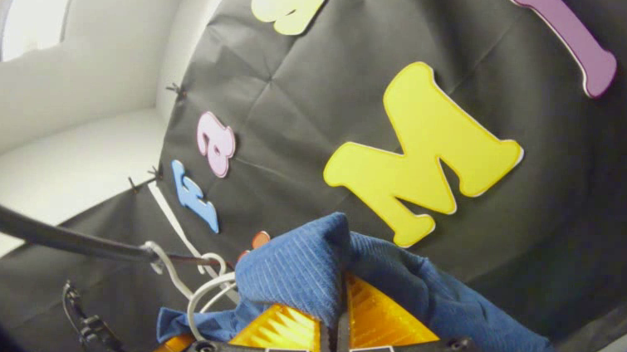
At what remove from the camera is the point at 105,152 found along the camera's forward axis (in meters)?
1.738

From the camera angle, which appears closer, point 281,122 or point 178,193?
point 281,122

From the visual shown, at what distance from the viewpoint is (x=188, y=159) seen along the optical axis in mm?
977

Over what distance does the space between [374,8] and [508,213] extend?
54.0 centimetres

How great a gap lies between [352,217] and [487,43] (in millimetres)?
509

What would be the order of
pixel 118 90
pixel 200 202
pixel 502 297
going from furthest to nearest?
pixel 118 90 → pixel 200 202 → pixel 502 297

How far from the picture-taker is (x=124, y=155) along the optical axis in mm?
1793

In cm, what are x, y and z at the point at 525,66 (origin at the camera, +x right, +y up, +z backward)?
(35.6, 21.0, -30.8)

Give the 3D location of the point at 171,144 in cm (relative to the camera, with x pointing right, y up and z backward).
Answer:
(-61.9, 15.2, -103.4)

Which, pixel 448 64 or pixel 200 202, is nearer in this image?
pixel 448 64

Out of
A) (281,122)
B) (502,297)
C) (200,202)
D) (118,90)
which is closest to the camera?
(502,297)

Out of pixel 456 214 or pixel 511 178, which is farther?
pixel 456 214

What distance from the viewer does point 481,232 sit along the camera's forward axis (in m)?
0.435

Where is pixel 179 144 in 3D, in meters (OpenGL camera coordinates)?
(-0.553, 0.144, -0.993)

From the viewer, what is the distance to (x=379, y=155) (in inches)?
20.61

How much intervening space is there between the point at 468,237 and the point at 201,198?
0.912 meters

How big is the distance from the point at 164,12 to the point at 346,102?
1.927 meters

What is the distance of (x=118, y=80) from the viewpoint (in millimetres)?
1633

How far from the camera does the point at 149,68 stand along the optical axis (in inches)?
70.28

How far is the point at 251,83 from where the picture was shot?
705mm

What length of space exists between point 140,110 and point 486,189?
8.805 ft

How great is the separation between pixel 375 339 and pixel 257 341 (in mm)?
44

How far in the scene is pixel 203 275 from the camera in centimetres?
93.1
